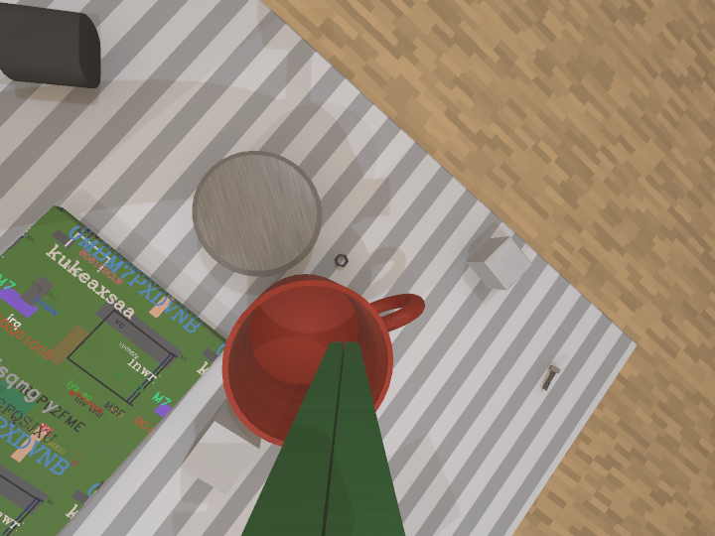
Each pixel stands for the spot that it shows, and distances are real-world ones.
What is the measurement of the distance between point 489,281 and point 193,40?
293 millimetres

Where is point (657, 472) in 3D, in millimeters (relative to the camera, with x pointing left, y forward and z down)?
(-978, 1105, 667)

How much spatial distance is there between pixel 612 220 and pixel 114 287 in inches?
50.10

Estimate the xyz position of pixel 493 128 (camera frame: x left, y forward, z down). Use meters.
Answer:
(-0.389, 0.974, -0.401)

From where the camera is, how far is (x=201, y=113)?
0.251 m

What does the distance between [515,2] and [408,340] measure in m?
1.160

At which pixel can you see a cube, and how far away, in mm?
[500,263], 264 mm

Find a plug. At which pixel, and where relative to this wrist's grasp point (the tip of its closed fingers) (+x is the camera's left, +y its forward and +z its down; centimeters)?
(49, 47), offset (18.4, 4.5, -17.5)

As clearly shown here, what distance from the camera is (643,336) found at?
1.085 metres

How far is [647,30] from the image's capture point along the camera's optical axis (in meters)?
1.067

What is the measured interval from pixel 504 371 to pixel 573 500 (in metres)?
1.111

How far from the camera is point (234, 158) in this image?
0.729 feet

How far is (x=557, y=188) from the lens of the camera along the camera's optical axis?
101.7 cm

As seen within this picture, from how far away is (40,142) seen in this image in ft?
0.761

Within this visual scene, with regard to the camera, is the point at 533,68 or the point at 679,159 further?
the point at 679,159

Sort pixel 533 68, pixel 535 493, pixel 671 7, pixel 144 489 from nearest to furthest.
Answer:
pixel 144 489 < pixel 535 493 < pixel 533 68 < pixel 671 7

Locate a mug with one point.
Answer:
(300, 343)

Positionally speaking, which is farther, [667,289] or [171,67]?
[667,289]

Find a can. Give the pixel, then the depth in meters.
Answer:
(256, 213), 0.225 meters

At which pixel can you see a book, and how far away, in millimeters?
(82, 368), 230 millimeters

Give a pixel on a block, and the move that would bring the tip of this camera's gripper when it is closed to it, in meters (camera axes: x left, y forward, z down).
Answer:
(221, 450), offset (0.083, 0.059, 0.081)

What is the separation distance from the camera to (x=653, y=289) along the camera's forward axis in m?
1.089

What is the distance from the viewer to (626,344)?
32.4cm
